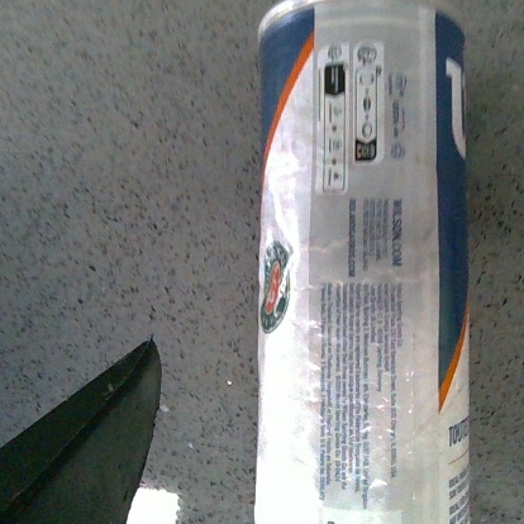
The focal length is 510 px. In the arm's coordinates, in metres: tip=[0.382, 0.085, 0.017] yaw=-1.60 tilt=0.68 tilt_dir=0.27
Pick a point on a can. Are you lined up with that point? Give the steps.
Can: at (357, 280)
Where the gripper would land if lowered straight down: (383, 343)
Offset right in the picture ≈ -0.008 m
Offset up in the picture ≈ 0.019 m
Picture right, in the arm's axes = (cos(yaw), sin(yaw)) = (cos(-1.60), sin(-1.60)) = (-0.029, -1.000)
Picture up, in the arm's axes = (-sin(yaw), cos(yaw)) = (1.000, -0.029)
Move = offset right × picture right + offset up × picture up = -0.008 × (-0.029, -1.000) + 0.019 × (1.000, -0.029) = (0.019, 0.007) m
Target = tip + move = (0.382, 0.085) + (0.019, 0.007) = (0.401, 0.092) m
Distance to move = √(0.019² + 0.007²) = 0.02025 m
Lined up (within 0.02 m)? 0.02025 ≥ 0.02, so no
